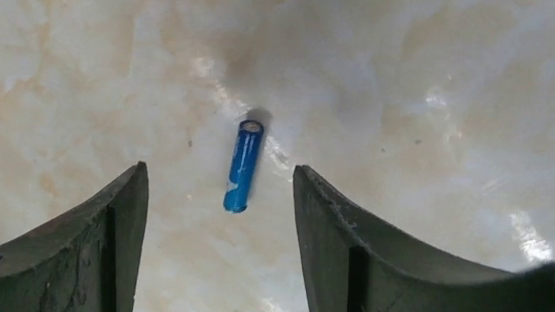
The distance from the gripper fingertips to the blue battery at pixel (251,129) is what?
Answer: Measured from the fingertips, the blue battery is 3.0 cm away.
